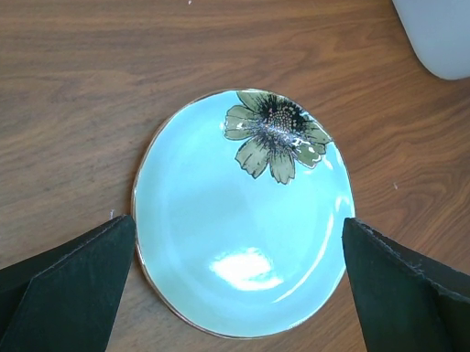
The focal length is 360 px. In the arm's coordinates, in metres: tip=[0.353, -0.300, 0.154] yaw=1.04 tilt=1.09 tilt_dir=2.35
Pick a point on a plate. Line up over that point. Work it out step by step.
Plate: at (243, 200)
Where the gripper would land: (167, 229)
Error right in the picture ≈ 0.062 m
Error up in the picture ≈ 0.024 m
Picture right, in the arm's axes = (cos(yaw), sin(yaw)) = (cos(1.04), sin(1.04)) = (0.506, 0.862)
Picture up, in the arm's axes = (-sin(yaw), cos(yaw)) = (-0.862, 0.506)
Move = error right * picture right + error up * picture up = 0.062 * (0.506, 0.862) + 0.024 * (-0.862, 0.506) = (0.011, 0.066) m
Target = tip + move = (0.353, -0.300) + (0.011, 0.066) = (0.364, -0.234) m
Length of the move = sqrt(0.011^2 + 0.066^2) = 0.067 m
Already lined up (within 0.02 m)? 0.067 >= 0.02, so no
